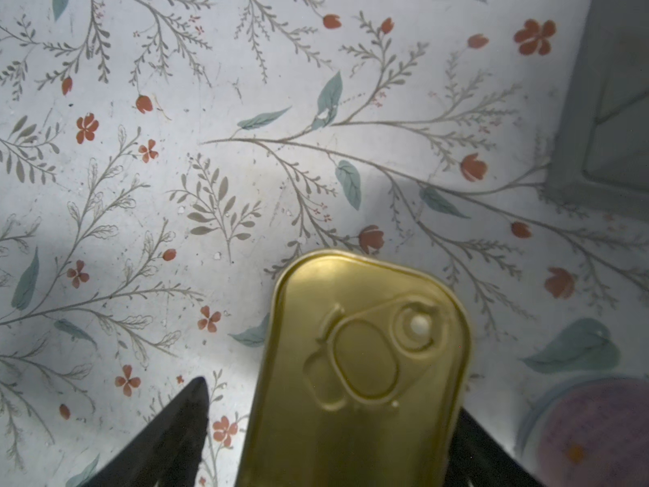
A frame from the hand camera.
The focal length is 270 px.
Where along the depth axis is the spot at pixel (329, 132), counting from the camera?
13.3 cm.

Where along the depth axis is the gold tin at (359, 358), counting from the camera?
7.7 cm.

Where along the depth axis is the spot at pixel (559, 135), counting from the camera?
11.6 cm.

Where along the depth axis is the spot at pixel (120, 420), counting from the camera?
13.9 cm.

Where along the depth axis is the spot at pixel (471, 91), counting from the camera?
12.5 cm.

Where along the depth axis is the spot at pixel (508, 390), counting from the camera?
11.6 cm.

